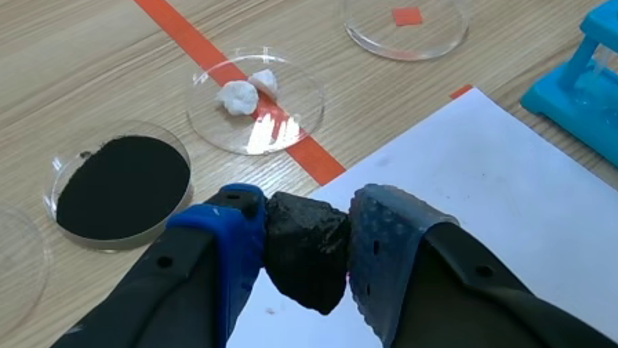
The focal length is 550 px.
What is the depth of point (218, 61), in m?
0.392
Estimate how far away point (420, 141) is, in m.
0.344
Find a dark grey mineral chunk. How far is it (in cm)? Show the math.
Pixel: (306, 232)
Edge pixels: (302, 304), (310, 199)
Span in the image = √((310 - 302)² + (304 - 199)²) = 105 px
Real span ≈ 2.9 cm
Depth = focal length · real span / span in the image = 550 · 2.9 / 105 = 15.2 cm
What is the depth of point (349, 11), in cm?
41.8
